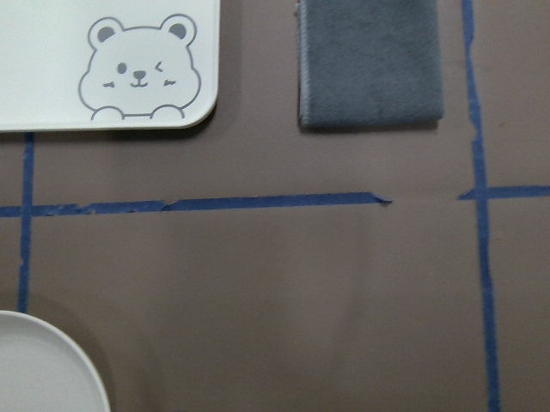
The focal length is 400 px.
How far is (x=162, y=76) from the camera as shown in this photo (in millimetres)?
359

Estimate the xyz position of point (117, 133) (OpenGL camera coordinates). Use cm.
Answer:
(-14.3, 6.4, -35.9)

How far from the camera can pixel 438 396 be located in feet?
1.04

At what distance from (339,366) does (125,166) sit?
0.825 feet

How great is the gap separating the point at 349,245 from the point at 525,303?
14.7 centimetres

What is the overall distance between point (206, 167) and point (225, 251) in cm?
7.6

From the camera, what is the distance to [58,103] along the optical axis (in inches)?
14.29

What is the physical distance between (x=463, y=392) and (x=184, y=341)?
0.755 ft

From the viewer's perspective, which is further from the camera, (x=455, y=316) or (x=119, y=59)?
(x=119, y=59)

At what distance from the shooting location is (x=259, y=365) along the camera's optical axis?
329mm

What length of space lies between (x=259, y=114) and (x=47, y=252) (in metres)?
0.22

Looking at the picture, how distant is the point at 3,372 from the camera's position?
0.34 metres

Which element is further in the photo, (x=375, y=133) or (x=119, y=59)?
(x=119, y=59)

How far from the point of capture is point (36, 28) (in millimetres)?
374

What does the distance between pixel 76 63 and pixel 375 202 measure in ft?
0.98

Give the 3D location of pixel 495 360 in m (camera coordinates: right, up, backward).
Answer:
(0.175, -0.124, -0.316)

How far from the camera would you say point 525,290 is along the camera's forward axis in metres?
0.32

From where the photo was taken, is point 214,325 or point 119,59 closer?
point 214,325

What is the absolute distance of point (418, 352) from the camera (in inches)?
12.63

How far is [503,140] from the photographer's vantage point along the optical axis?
33.4cm

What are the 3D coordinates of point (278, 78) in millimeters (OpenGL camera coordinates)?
(2, 112, -353)
